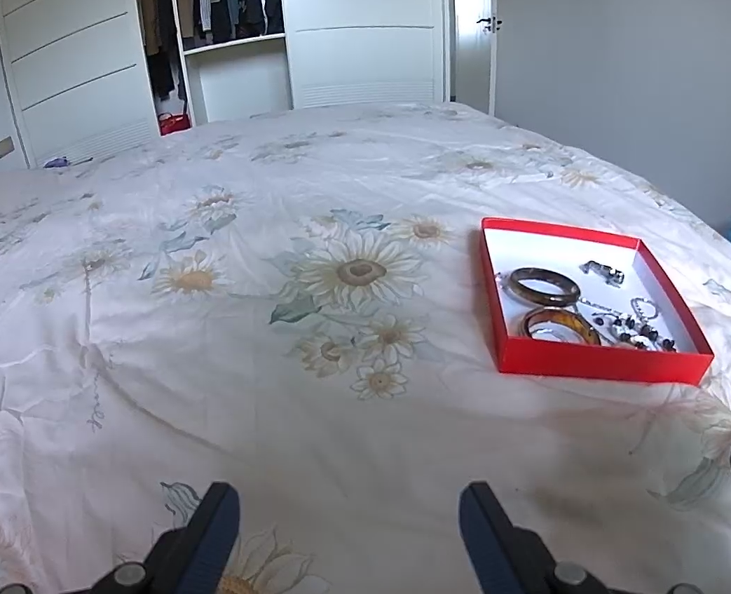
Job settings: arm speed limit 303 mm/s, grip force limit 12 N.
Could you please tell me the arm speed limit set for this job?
303 mm/s
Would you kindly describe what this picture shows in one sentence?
A two-fingered gripper faces a bed with a floral cover, where a red-edged box of jewellery sits on the right, with a partly open wardrobe in the background.
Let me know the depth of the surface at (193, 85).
2188 mm.
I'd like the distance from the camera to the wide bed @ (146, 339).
383 mm.
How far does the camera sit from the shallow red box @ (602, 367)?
309 mm.
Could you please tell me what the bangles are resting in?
The bangles are resting in a shallow open box with a white interior.
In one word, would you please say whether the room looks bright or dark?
Bright
